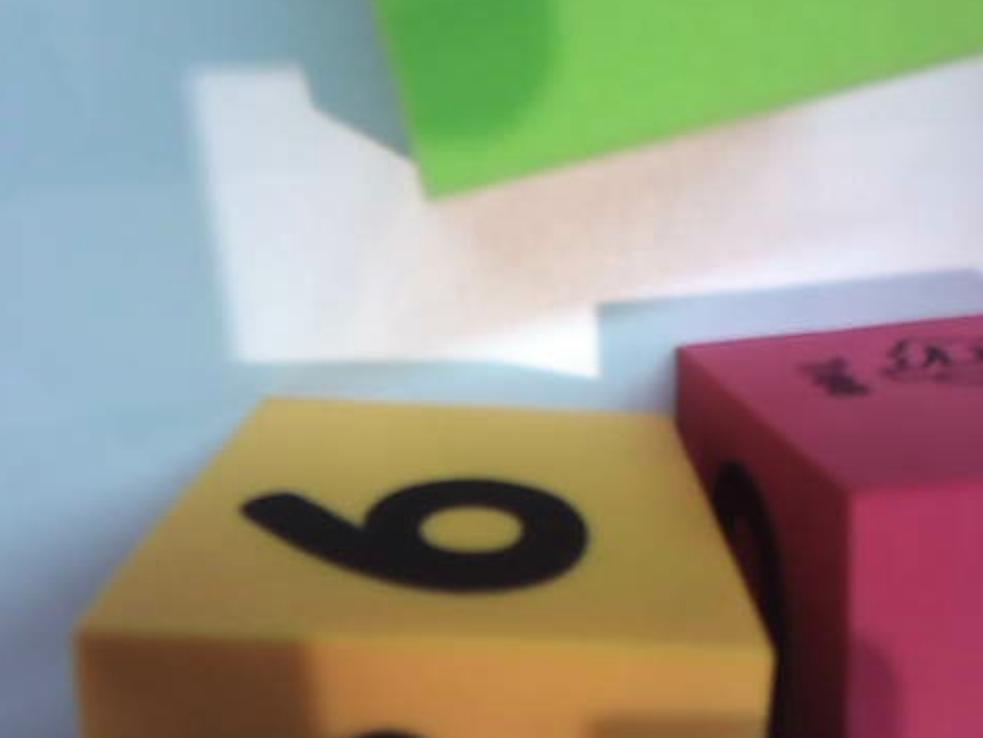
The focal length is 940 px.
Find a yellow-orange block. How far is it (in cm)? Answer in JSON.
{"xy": [448, 618], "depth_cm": 7.0}
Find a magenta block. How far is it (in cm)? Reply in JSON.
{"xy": [950, 494], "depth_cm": 7.7}
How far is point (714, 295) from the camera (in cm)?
12.3
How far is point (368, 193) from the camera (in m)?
0.11
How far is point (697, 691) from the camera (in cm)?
6.9
